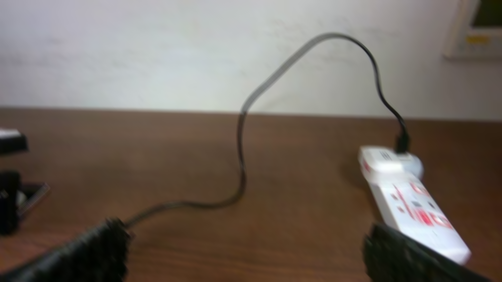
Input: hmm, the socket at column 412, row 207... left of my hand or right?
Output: right
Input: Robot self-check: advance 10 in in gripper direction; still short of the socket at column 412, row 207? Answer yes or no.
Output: no
